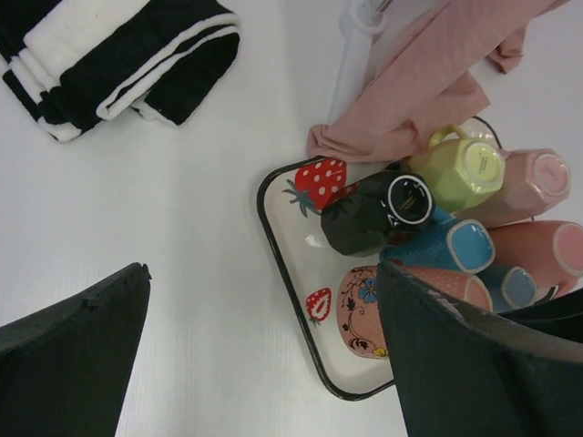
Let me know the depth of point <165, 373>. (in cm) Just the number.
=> 37.9
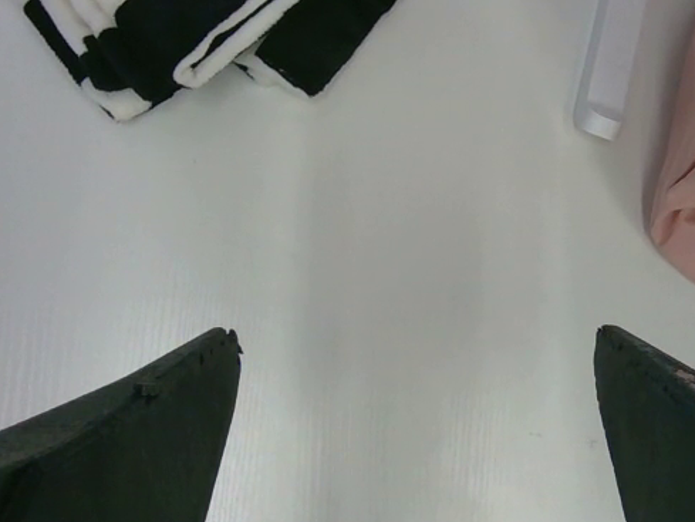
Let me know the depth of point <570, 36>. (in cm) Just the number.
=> 43.6
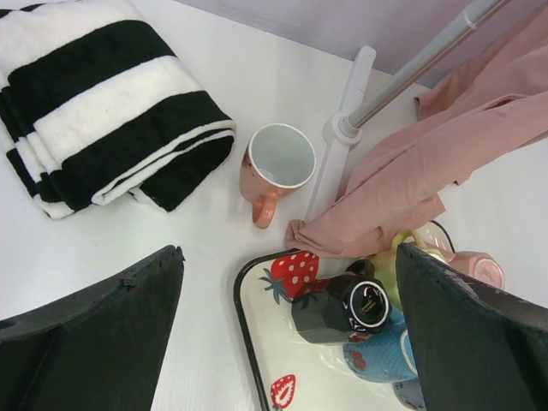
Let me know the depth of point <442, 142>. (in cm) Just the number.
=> 29.2
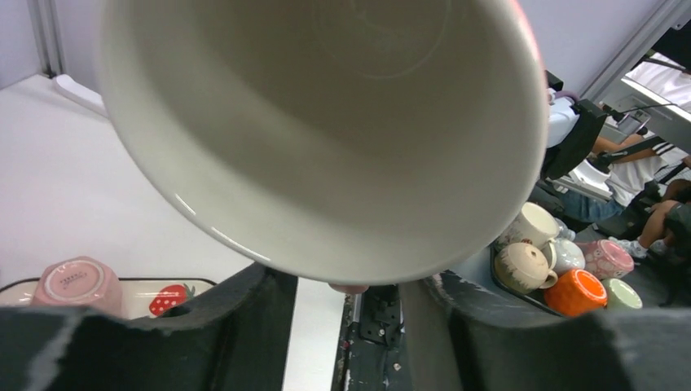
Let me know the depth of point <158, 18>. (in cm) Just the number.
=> 7.4
